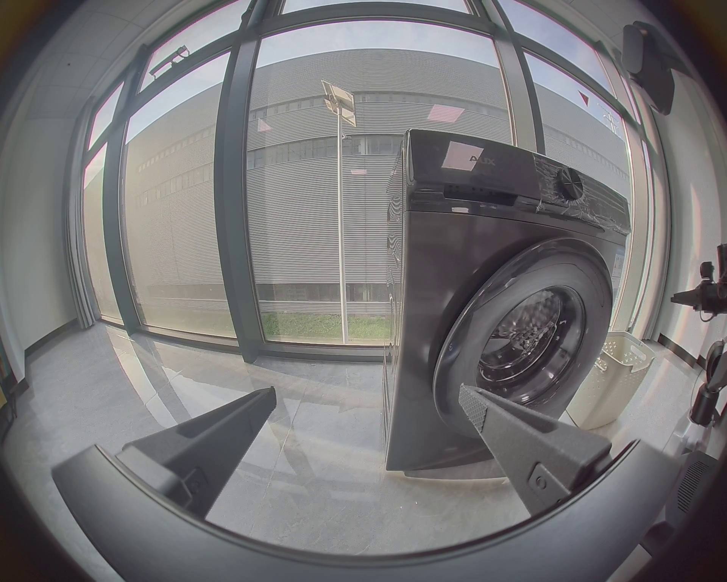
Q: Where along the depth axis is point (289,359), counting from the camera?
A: I'd say 1041 millimeters.
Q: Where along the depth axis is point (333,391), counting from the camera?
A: I'd say 821 millimeters.
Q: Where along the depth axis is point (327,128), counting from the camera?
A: I'd say 737 millimeters.
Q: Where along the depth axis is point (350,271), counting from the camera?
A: I'd say 939 millimeters.
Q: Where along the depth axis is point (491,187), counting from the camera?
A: I'd say 222 millimeters.
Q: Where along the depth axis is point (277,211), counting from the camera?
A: I'd say 875 millimeters.
